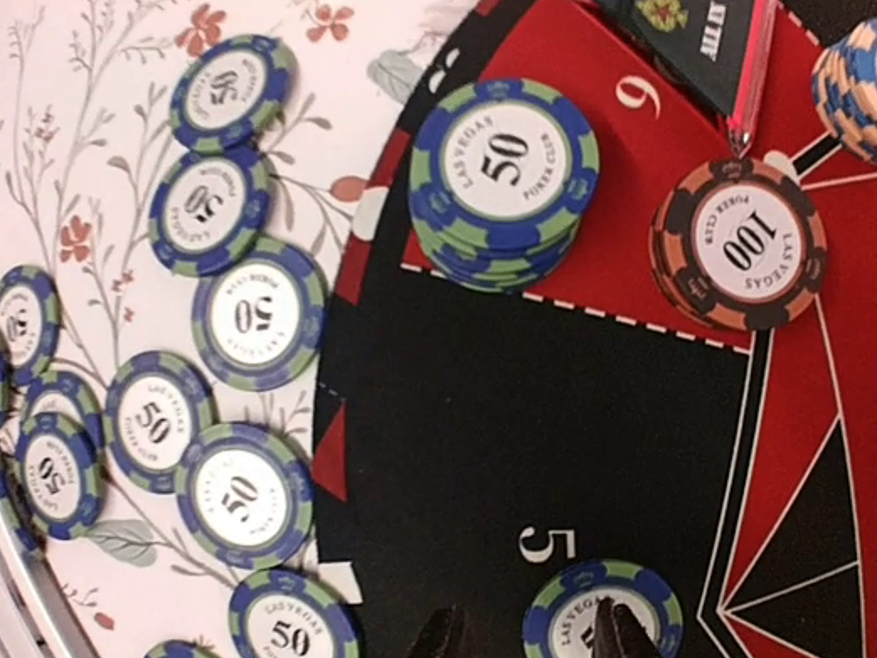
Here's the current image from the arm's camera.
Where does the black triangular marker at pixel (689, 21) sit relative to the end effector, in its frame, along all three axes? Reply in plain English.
You'd move 4 centimetres right, 11 centimetres up and 10 centimetres forward.
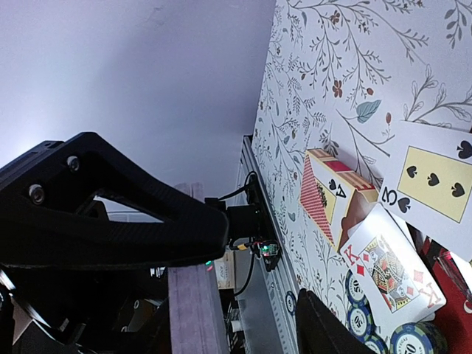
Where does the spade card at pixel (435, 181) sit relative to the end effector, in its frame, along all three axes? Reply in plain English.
You'd move 11 centimetres right, 4 centimetres up and 4 centimetres forward.
